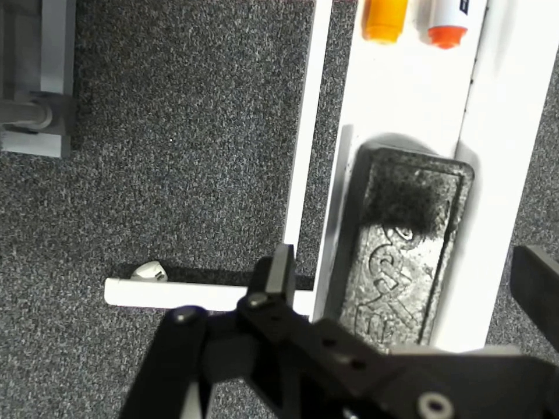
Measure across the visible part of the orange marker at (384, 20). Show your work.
True span ≈ 1.8 cm
Edge pixels: (364, 18), (404, 23)
Apparent span = √((404 − 364)² + (23 − 18)²) = 40 px
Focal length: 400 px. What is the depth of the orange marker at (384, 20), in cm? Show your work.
Depth = focal length × true span / apparent span = 400 × 1.8 / 40 = 18.0 cm
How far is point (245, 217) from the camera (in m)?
0.979
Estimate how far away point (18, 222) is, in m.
0.883
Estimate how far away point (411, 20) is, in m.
0.185
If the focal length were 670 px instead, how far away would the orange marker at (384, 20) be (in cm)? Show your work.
Depth = focal length × true span / apparent span = 670 × 1.8 / 40 = 30.1 cm
